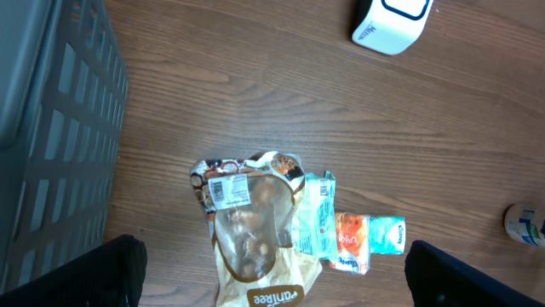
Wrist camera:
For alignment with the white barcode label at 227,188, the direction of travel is left.
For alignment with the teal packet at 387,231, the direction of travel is right.
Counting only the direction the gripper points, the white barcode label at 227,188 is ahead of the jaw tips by 8 inches.
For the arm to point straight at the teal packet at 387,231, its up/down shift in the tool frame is 8 inches down.
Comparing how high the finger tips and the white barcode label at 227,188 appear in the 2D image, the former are lower.
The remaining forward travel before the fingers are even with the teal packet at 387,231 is 9 inches.
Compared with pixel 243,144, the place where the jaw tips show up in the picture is lower.
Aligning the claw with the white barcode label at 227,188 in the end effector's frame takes 2 inches left and 4 inches down.
